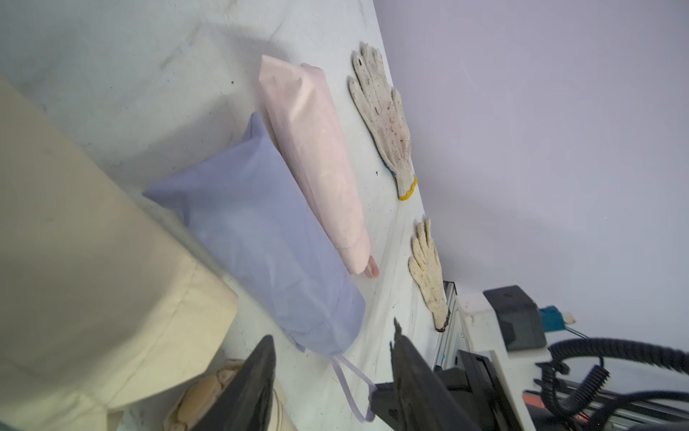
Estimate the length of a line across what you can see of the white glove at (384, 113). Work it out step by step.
Real span ≈ 22.5 cm
Edges: (355, 51), (416, 182)
Apparent span = sqrt((416 - 355)^2 + (182 - 51)^2) = 145 px
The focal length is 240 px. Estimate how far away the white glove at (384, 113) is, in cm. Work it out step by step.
Depth = focal length * real span / apparent span = 240 * 22.5 / 145 = 37.2 cm
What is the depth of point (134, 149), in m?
0.131
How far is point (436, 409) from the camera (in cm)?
6.1
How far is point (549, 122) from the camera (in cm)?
39.9
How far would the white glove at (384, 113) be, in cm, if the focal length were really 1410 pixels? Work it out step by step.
Depth = focal length * real span / apparent span = 1410 * 22.5 / 145 = 218.8 cm
